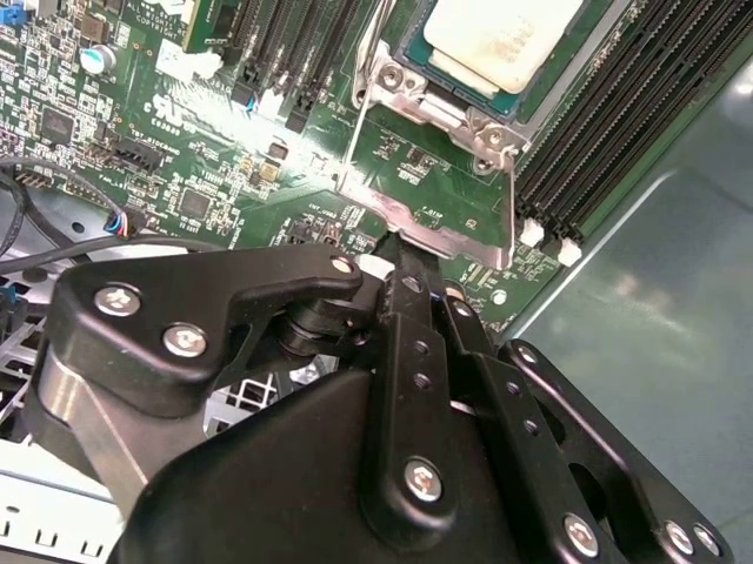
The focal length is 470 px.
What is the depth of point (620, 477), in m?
0.091
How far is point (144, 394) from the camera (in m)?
0.065
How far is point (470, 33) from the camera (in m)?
0.157
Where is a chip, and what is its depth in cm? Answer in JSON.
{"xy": [55, 128], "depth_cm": 18.2}
